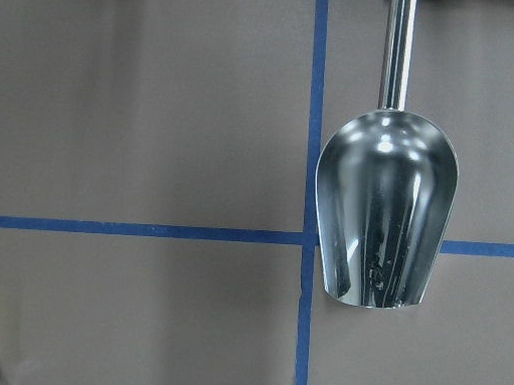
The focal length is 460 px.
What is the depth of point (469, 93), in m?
0.362
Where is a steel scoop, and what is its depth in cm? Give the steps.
Pixel: (386, 205)
Edges: (343, 126), (454, 154)
Size in the image = √((454 - 343)² + (154 - 126)²) = 114 px
Physical size ≈ 7.7 cm
Distance = focal length · physical size / size in the image = 460 · 7.7 / 114 = 31.1 cm
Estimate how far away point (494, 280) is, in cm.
35.4
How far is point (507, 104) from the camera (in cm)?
35.8
